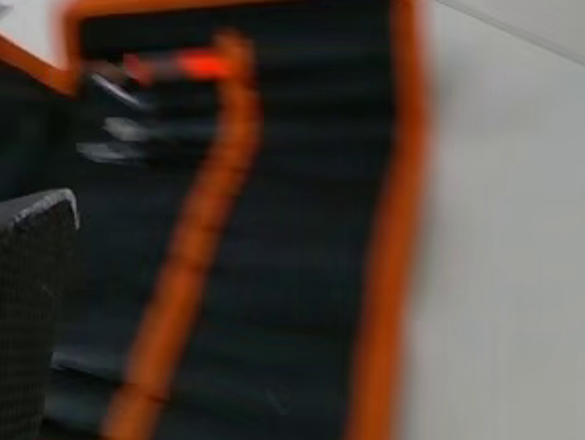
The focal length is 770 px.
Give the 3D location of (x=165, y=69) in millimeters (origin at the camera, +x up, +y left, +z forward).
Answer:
(58, 49, 290)

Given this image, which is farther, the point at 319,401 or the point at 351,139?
the point at 351,139

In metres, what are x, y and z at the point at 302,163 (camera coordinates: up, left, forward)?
(0.020, -0.003, 0.258)

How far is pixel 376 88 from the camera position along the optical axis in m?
0.264

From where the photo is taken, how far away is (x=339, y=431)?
19.6cm

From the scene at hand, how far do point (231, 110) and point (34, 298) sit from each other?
19.4 centimetres

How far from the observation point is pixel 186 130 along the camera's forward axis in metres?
0.272

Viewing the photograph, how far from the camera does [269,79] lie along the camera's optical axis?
0.275 m

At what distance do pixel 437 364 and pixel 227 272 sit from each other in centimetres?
6.7

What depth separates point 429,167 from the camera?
260 mm

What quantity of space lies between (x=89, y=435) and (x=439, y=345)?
9.6 centimetres

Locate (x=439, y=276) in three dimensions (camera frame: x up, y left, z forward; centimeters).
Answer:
(-1.6, -4.3, 22.9)

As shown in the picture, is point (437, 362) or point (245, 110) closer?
point (437, 362)

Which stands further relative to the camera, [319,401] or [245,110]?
[245,110]

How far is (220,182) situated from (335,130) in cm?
4.3

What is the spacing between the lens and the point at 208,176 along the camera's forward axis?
26.1 cm

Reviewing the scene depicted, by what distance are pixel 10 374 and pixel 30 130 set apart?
22.2 cm

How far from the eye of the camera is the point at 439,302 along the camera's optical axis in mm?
223

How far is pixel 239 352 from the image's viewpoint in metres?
0.216

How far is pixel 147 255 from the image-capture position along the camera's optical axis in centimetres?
24.2

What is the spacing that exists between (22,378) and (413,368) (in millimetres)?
144
